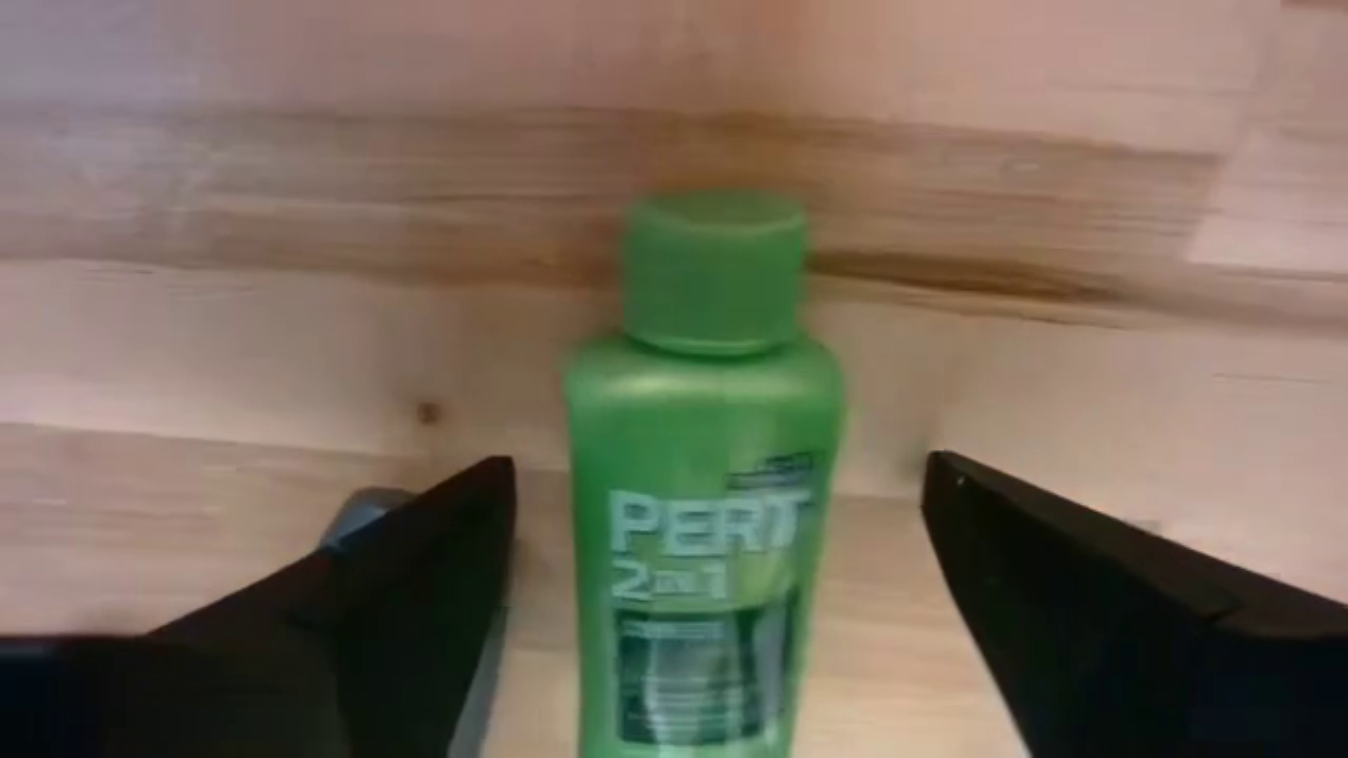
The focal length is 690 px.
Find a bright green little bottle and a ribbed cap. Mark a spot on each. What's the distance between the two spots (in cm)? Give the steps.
Bright green little bottle: pixel (704, 396), depth ≈ 8.1 cm
Ribbed cap: pixel (712, 245), depth ≈ 8.1 cm
Offset across the image ≈ 1.8 cm
Depth offset = 8.1 − 8.1 = 0.0 cm
Distance = √(offset across the image² + depth offset²) = √(1.8² + 0.0²) = 1.8 cm
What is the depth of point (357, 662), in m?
0.06
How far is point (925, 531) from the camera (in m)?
0.12
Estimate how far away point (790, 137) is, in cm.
8.9
